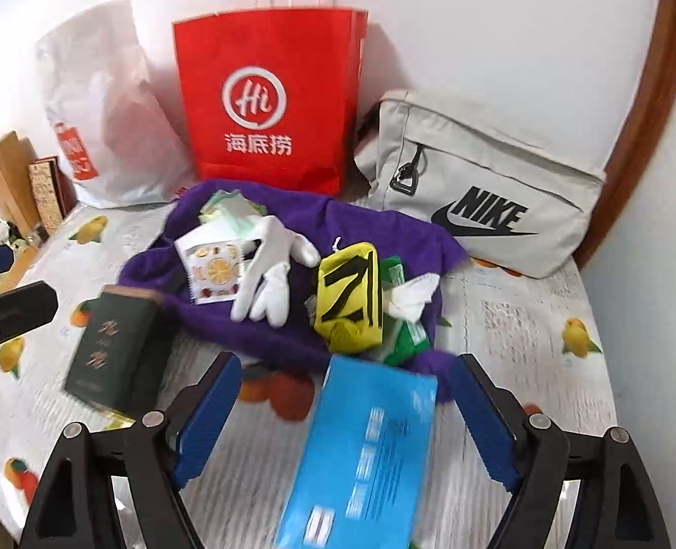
> Which is further off, point (431, 465) or point (508, 330)?
Point (508, 330).
> What's the as-the-crow-flies distance from point (360, 178) to point (508, 330)? In millimeters, please.
About 322 millimeters.
> Please tell me whether point (277, 442) or point (537, 308) is farther from the camera.
Point (537, 308).
> Estimate, in the real 3D scene, the distance from point (476, 404) to point (537, 308). In millimeters, please.
About 340 millimeters.
